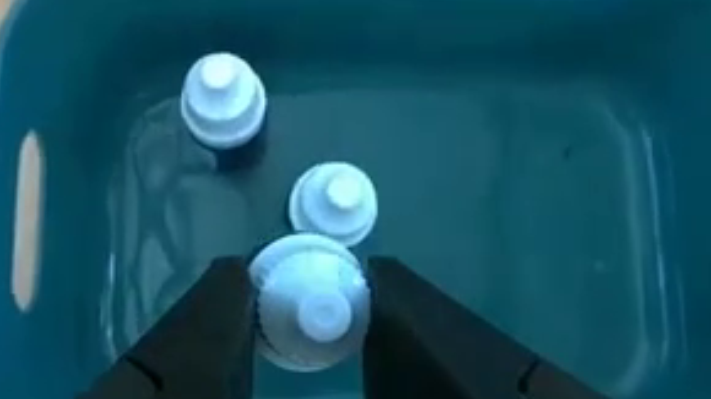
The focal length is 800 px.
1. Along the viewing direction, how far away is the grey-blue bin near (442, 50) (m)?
~0.191 m
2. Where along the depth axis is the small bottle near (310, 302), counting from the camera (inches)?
~3.8 in
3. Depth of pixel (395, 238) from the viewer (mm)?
~196 mm
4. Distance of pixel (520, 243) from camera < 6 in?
no
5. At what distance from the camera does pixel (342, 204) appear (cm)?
~15.0 cm
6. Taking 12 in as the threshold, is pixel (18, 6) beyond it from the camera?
no
